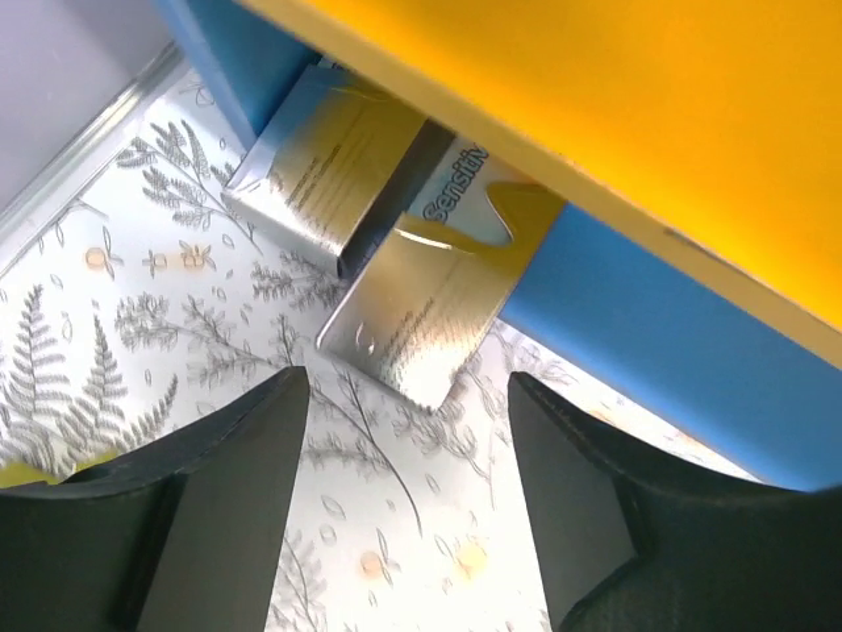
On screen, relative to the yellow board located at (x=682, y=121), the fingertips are lower.
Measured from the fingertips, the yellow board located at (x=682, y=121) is 9.3 cm away.
